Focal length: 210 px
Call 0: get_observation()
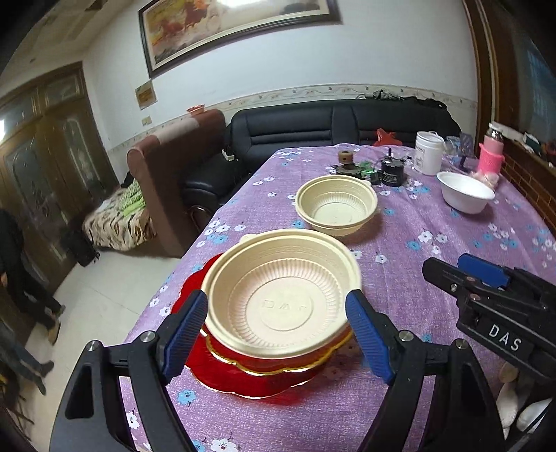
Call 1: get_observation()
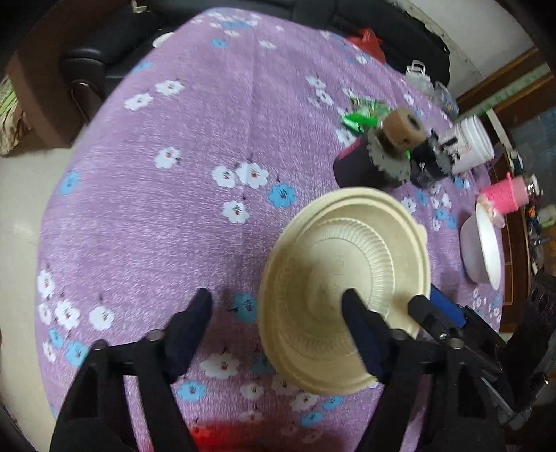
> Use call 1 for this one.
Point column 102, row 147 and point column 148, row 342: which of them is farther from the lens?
point column 102, row 147
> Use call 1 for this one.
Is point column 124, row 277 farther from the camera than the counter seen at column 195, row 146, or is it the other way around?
the counter seen at column 195, row 146
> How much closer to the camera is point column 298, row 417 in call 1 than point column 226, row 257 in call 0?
0.086 m
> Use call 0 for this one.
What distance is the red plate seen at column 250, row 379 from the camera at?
about 0.171 m
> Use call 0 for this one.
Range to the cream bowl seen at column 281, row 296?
about 0.222 m
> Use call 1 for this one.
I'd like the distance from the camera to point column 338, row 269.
about 0.167 m
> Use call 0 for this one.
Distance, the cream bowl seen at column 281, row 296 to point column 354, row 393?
about 0.135 m
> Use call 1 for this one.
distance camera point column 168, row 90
about 0.151 m
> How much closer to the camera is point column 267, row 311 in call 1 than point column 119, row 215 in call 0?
1.442 m
